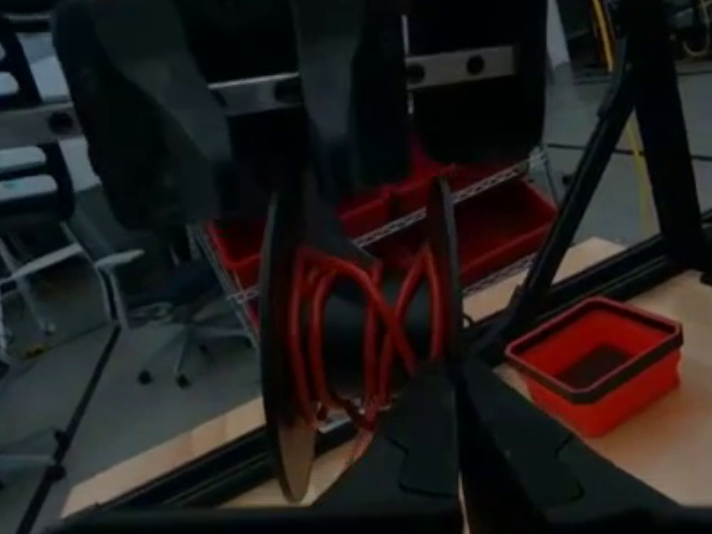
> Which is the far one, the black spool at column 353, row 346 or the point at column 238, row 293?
The point at column 238, row 293.
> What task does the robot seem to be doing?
Handling a spool of red cord
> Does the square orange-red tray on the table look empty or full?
Empty
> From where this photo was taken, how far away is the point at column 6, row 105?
Around 0.177 meters.
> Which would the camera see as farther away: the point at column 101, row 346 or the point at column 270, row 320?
The point at column 101, row 346.
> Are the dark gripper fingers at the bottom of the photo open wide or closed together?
Closed or nearly closed
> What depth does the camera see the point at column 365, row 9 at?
Around 0.162 meters.
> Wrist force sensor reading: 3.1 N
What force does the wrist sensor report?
The wrist sensor reports a force of 3.1 N.
